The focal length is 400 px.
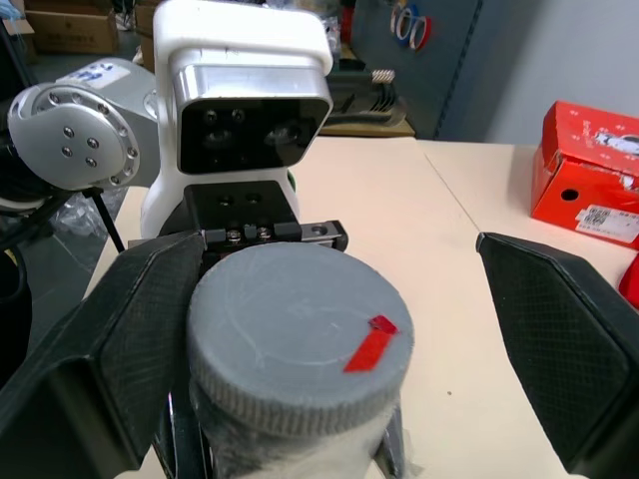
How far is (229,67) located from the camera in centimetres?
10.2

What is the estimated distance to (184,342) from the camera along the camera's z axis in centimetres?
7.7

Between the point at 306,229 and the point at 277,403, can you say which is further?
the point at 306,229

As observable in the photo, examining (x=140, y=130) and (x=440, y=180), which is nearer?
(x=140, y=130)

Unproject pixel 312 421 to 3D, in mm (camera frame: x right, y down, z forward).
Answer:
(-1, 30, 64)

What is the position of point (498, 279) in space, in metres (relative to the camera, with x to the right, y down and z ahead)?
(0.042, 0.010, 0.091)

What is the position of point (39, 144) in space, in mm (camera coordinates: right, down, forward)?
(-139, -46, 194)

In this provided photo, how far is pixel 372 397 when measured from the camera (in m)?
0.067

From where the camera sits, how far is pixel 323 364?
0.069 m

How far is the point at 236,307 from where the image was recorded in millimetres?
79

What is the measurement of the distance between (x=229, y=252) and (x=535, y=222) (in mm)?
510

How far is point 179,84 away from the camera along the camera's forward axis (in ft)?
0.325

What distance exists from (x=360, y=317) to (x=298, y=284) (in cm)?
1.6

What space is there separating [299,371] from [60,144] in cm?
19.1

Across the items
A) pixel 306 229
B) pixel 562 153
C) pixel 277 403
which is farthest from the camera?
pixel 562 153

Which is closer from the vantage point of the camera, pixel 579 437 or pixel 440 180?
pixel 579 437

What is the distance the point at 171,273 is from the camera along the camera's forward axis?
0.246 ft

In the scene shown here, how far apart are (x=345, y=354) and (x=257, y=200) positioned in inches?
3.38

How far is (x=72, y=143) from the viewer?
193 mm

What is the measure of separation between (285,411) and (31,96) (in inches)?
8.07

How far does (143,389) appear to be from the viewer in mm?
63

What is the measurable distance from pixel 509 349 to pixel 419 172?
53.4cm

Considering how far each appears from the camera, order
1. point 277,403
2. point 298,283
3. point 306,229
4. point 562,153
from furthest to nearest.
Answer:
1. point 562,153
2. point 306,229
3. point 298,283
4. point 277,403
